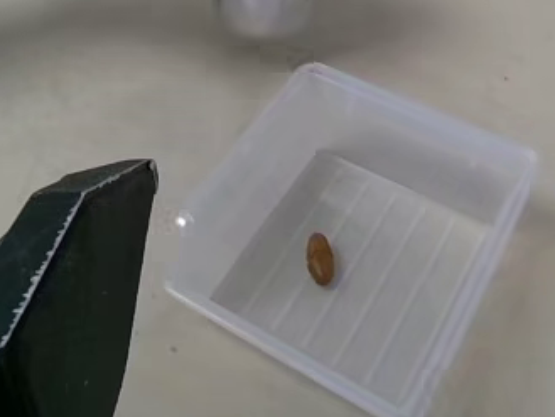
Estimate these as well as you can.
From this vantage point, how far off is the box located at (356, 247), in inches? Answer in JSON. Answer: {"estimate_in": 10.7}
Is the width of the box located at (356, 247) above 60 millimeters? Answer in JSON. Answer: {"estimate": true}
